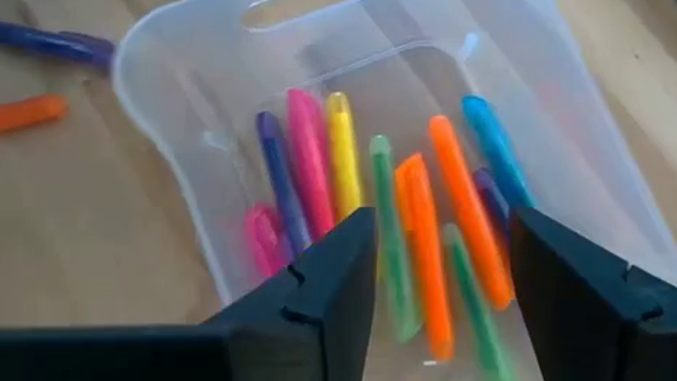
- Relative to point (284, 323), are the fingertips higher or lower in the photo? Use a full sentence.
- The fingertips are higher in the photo.
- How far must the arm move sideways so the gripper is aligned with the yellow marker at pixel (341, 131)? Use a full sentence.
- Laterally, the yellow marker at pixel (341, 131) lies away from the gripper tips by 3.8 centimetres left.
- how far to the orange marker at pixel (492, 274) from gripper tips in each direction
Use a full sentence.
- Measured from the fingertips in the gripper frame, the orange marker at pixel (492, 274) lies 2.8 centimetres right, 6.7 centimetres down and 7.3 centimetres forward.
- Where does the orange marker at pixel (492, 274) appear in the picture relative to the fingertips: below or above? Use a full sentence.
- In the picture, the orange marker at pixel (492, 274) is below the fingertips.
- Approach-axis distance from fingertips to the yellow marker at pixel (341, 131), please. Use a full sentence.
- The gripper's remaining advance to be level with the yellow marker at pixel (341, 131) is 10.2 centimetres.
